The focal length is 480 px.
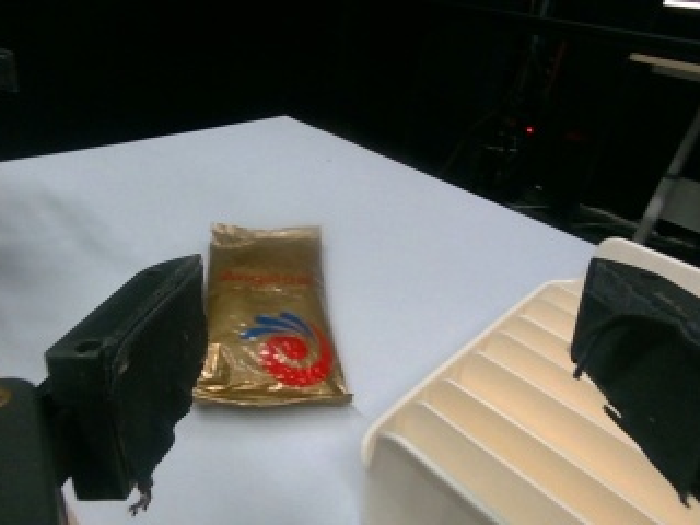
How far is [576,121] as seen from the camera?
1919 mm

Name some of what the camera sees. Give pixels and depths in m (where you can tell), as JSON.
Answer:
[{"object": "tray", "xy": [493, 403]}, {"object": "packet", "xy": [270, 318], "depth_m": 0.308}]

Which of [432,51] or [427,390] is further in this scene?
[432,51]

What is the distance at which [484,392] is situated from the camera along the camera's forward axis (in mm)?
241

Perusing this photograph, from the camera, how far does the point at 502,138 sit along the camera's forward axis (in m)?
1.841

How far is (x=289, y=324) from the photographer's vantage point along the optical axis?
30.6 centimetres

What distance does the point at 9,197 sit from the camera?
44.8cm

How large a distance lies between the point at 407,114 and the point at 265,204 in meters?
1.233

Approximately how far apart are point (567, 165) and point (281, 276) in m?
1.952

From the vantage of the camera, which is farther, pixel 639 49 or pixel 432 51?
pixel 432 51

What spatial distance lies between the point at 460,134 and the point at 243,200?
1.304m

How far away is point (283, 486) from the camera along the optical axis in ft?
0.775

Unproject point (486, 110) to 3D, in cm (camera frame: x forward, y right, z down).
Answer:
(159.1, 45.7, -50.8)

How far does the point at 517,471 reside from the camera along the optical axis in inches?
7.44

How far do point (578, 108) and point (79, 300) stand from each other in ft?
6.627

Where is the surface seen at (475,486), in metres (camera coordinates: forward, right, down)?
(0.198, 0.052, 0.093)

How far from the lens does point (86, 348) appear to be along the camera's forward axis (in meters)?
0.067

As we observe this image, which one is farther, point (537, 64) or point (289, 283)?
point (537, 64)
